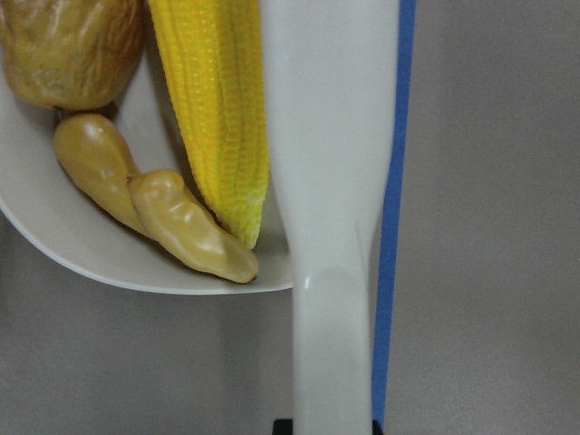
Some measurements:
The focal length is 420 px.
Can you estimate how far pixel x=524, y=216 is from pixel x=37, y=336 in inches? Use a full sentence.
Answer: The Euclidean distance from pixel x=37, y=336 to pixel x=524, y=216 measures 12.7in.
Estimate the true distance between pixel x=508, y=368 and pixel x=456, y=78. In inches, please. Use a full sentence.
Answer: Between pixel x=508, y=368 and pixel x=456, y=78, the distance is 7.2in.
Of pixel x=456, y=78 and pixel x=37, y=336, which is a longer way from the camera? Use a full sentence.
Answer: Comparing pixel x=37, y=336 and pixel x=456, y=78, the more distant object is pixel x=37, y=336.
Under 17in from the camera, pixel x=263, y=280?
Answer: Yes
